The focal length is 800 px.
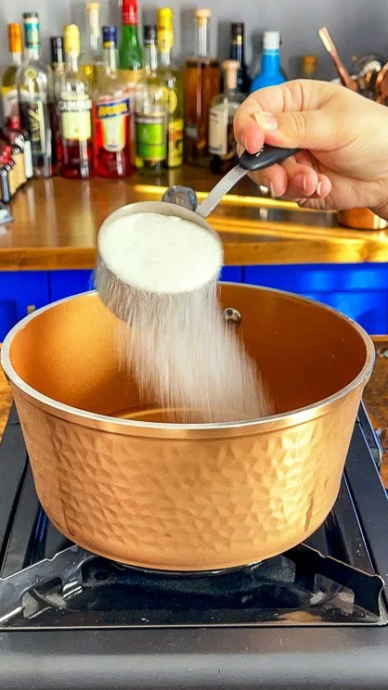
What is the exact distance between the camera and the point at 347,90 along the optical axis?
0.82 m

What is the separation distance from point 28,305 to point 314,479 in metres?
1.08

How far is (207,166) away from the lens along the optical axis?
195 centimetres

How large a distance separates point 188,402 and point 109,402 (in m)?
0.09

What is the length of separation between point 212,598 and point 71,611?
3.8 inches

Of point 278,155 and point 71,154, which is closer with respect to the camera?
point 278,155

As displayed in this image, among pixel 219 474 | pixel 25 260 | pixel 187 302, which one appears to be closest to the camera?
pixel 219 474

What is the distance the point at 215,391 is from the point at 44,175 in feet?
4.38

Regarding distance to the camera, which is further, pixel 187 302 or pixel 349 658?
pixel 187 302

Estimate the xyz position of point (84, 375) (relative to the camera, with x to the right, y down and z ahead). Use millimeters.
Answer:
(-99, 27, 725)

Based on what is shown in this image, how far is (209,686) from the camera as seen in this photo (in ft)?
1.60

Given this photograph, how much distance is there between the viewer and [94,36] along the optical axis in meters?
1.86

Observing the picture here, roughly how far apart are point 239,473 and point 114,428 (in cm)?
8

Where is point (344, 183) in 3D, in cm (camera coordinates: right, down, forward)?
(19, -20, 99)

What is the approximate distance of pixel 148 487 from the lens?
485 mm

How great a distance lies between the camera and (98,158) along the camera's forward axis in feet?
6.27

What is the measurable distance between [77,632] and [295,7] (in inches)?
69.5

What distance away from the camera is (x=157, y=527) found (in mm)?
502

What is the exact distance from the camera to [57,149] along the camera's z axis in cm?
192

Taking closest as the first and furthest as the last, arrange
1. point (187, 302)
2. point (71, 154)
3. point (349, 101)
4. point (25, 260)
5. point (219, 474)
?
point (219, 474), point (187, 302), point (349, 101), point (25, 260), point (71, 154)

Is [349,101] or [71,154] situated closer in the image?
[349,101]

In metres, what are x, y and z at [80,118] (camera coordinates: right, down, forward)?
(-0.25, -0.51, 1.78)

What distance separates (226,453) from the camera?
472 millimetres
